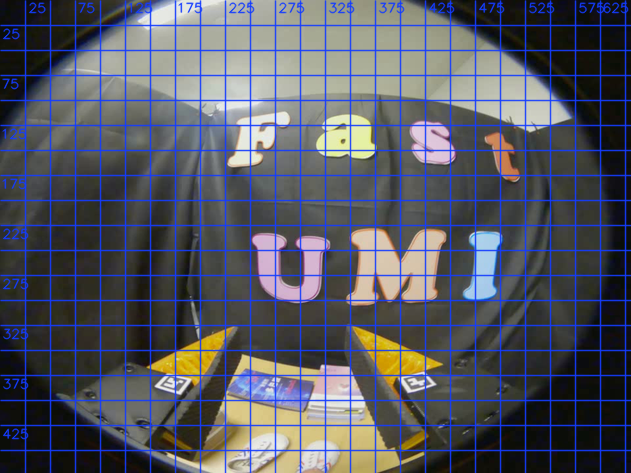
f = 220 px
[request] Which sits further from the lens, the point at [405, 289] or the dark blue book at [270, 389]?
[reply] point at [405, 289]
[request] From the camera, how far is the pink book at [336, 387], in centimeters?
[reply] 47.3
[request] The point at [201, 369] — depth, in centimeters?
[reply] 7.3
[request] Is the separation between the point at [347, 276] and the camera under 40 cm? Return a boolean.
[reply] false
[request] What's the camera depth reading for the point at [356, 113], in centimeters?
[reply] 77.0
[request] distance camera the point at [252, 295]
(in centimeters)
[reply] 84.3
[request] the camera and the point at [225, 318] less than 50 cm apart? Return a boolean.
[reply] false
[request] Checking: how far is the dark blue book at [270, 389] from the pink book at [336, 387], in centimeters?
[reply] 21.2
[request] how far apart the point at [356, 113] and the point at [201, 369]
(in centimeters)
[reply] 99.8
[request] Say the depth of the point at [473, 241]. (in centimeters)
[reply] 63.8
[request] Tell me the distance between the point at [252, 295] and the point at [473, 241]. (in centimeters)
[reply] 91.0
